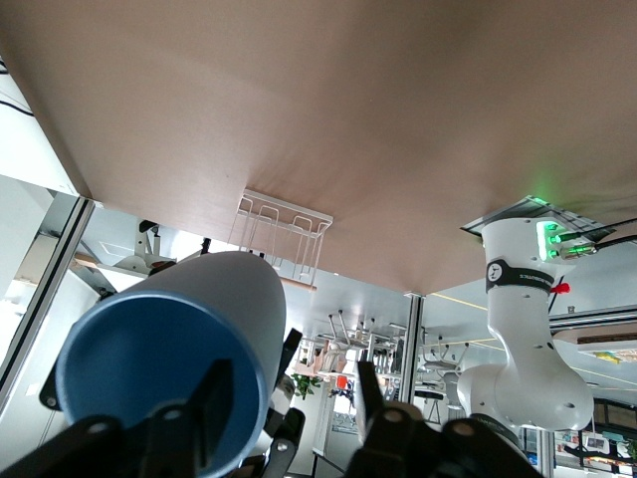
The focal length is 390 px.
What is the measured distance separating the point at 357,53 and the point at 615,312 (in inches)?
56.15

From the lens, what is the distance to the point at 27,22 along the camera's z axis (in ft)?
1.81

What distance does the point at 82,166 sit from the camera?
0.97 meters

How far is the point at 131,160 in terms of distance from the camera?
2.913ft

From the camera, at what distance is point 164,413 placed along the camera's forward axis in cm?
11.5

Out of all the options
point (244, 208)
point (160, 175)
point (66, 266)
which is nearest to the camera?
point (160, 175)

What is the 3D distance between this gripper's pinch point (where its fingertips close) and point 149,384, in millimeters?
80

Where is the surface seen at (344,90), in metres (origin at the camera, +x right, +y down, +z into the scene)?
(0.035, -0.218, 0.558)

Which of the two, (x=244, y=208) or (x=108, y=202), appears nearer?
(x=244, y=208)

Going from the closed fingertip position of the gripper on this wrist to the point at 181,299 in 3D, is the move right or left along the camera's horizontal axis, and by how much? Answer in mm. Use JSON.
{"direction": "left", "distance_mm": 43}

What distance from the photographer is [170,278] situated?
168 millimetres

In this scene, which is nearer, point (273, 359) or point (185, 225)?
point (273, 359)

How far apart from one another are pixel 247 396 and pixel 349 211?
0.77 meters

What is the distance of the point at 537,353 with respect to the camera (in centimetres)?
64.6

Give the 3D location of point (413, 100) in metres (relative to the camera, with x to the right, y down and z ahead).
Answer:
(0.133, -0.202, 0.551)

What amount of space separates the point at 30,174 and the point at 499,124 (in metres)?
1.20

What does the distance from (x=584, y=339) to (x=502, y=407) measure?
1.23 meters

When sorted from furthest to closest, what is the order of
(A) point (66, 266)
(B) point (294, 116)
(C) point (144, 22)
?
(A) point (66, 266)
(B) point (294, 116)
(C) point (144, 22)

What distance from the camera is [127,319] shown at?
187mm

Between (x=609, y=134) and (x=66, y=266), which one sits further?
(x=66, y=266)

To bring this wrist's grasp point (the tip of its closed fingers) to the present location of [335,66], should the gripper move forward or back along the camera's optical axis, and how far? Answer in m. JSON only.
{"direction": "forward", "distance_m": 0.356}

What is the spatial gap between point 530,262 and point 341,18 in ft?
1.87

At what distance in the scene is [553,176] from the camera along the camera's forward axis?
0.65m

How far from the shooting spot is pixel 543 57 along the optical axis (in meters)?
0.45

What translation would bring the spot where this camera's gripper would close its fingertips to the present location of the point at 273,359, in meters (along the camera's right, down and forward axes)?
(-0.011, -0.007, 0.008)

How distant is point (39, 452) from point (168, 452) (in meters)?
0.04

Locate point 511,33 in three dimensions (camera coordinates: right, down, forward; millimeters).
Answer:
(213, -232, 428)
